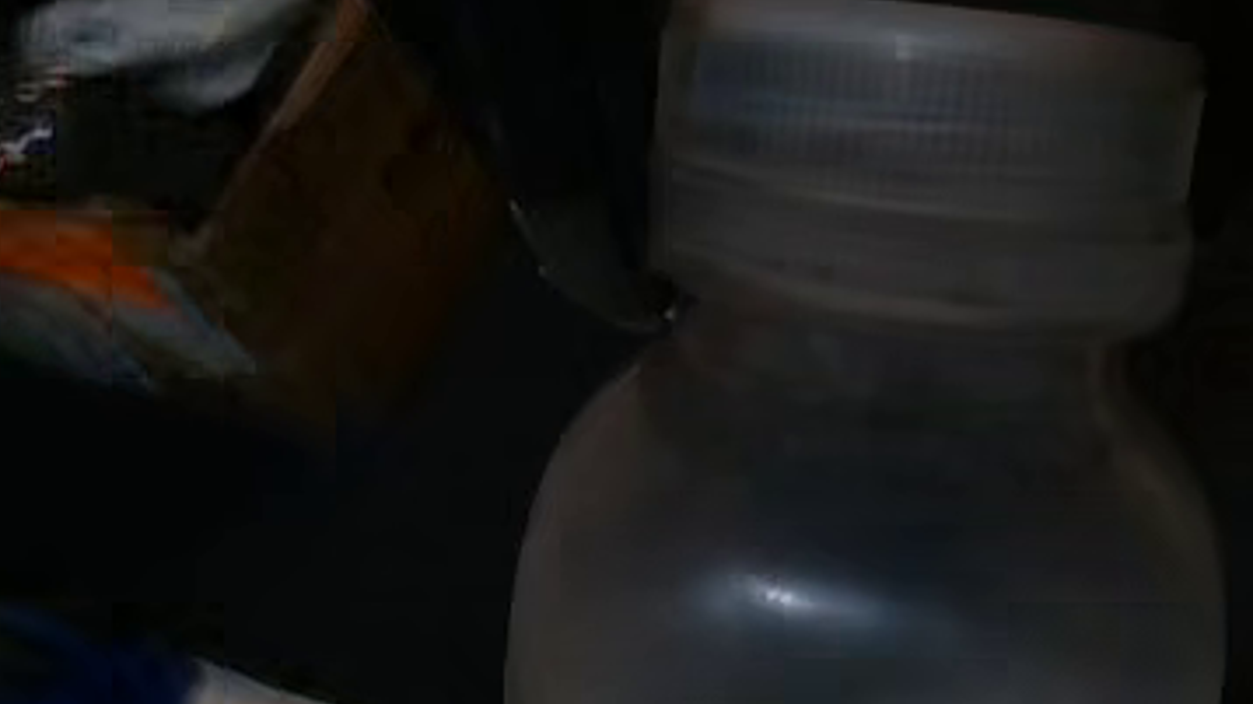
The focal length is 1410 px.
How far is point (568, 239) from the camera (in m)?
0.086
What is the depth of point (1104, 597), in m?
0.094
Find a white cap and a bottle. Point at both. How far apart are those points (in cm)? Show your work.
White cap: at (918, 162), depth ≈ 7.8 cm
Bottle: at (866, 670), depth ≈ 9.1 cm
Difference in the image plane ≈ 3.0 cm
Depth difference = 9.1 - 7.8 = 1.3 cm
Straight-line distance = √(difference in the image plane² + depth difference²) = √(3.0² + 1.3²) = 3.3 cm
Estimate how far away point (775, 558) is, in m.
0.089
